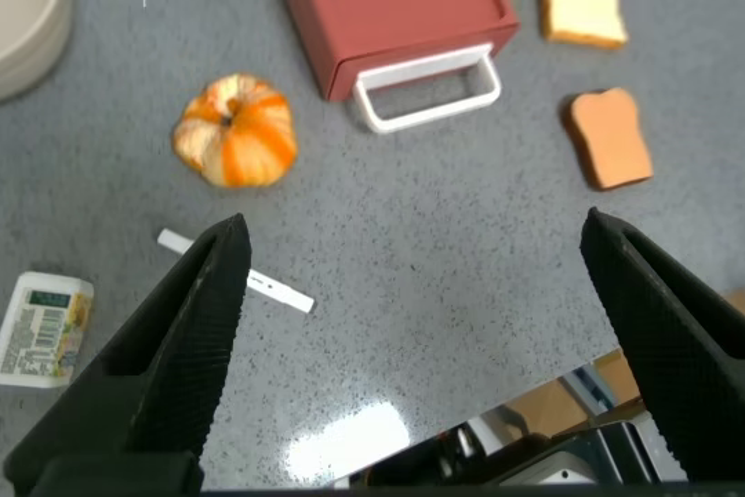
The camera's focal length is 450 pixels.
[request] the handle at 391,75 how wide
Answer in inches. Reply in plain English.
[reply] Measured across, the handle at 391,75 comes to 2.4 inches.
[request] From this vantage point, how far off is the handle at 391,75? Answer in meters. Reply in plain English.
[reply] Relative to the camera, the handle at 391,75 sits at a depth of 0.423 meters.
